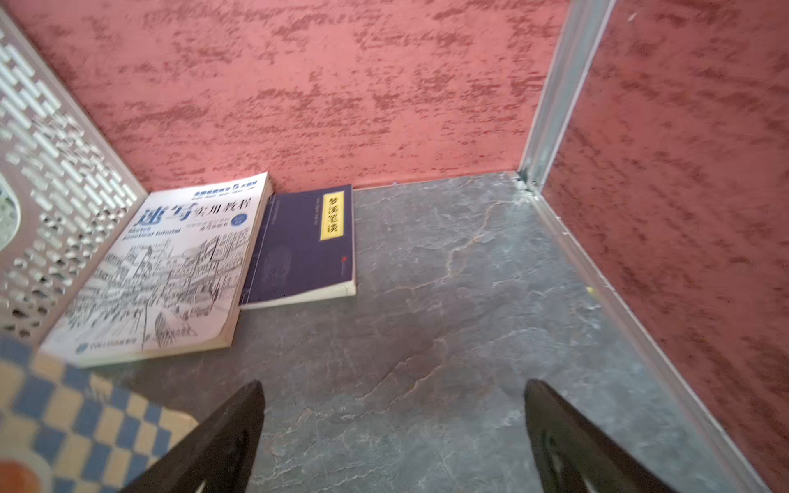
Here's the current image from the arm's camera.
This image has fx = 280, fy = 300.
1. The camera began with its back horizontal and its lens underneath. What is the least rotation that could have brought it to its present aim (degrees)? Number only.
42
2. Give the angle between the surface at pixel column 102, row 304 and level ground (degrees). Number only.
1
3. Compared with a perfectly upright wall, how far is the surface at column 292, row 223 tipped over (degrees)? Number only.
89
